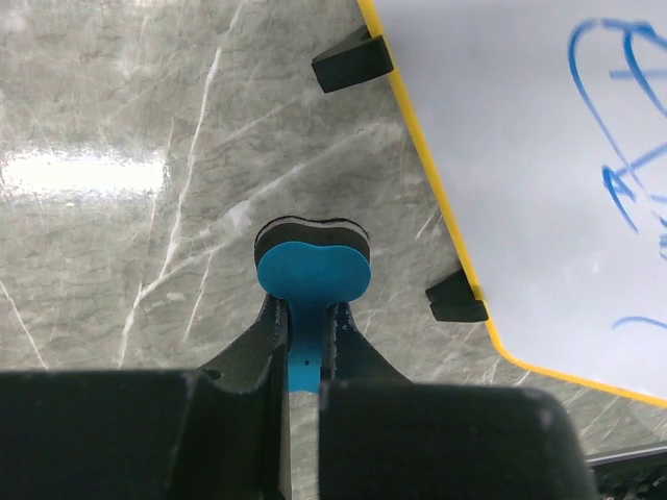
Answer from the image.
Looking through the camera, point (649, 91) is about 11.9 cm away.
By my estimate, point (139, 305) is 21.1 cm from the camera.
The 3D distance between point (71, 174) and point (514, 316) comes to 22.6 cm.
A straight line from point (649, 91) to point (266, 277) would be 12.6 cm long.
Seen from the camera, point (266, 277) lies at a depth of 12.3 cm.
Of point (71, 174) and point (514, 316), nearest the camera position is point (71, 174).
